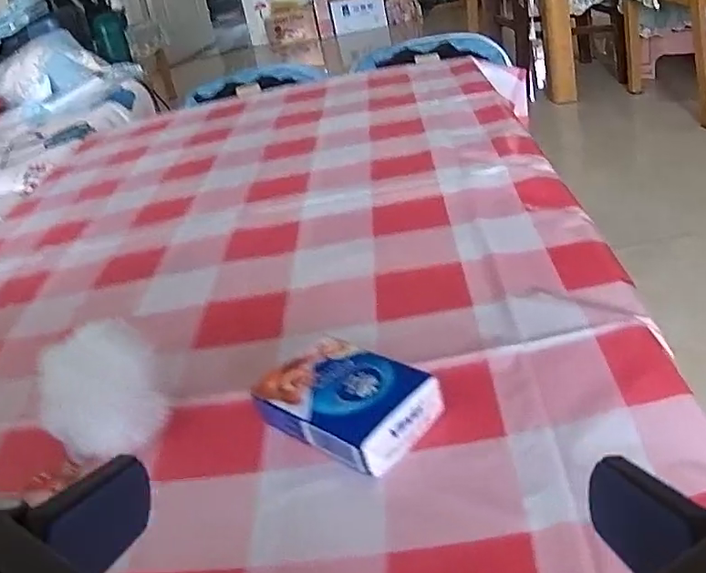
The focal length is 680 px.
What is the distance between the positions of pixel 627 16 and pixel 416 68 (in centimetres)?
126.4

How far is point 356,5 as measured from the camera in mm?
3378

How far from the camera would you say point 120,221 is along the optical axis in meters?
0.566

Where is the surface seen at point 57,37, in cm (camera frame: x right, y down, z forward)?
(-78.4, -66.0, 159.9)

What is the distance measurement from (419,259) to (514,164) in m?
0.151

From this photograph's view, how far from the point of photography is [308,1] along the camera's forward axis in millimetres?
3499

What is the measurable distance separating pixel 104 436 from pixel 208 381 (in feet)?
0.227

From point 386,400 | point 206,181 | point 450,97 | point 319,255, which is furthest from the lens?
point 450,97

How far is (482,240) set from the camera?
1.339 ft

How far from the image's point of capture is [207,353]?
36.1 centimetres

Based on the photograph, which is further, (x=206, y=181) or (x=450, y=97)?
(x=450, y=97)

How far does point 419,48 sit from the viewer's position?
0.908m

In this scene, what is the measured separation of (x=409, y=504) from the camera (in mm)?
243

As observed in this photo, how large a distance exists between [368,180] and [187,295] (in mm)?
181

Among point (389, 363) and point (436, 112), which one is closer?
point (389, 363)

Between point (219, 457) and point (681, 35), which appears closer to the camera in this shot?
point (219, 457)

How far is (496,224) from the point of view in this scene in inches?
16.69

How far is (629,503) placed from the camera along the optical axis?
0.338 ft

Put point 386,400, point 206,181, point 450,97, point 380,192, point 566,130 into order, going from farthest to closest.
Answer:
1. point 566,130
2. point 450,97
3. point 206,181
4. point 380,192
5. point 386,400

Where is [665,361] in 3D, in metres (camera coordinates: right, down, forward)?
(0.138, 0.033, 0.278)

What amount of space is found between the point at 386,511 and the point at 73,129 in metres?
1.280

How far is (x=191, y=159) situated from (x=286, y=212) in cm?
22.0

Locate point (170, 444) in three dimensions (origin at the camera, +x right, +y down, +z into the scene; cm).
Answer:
(-8.4, 7.2, 29.9)
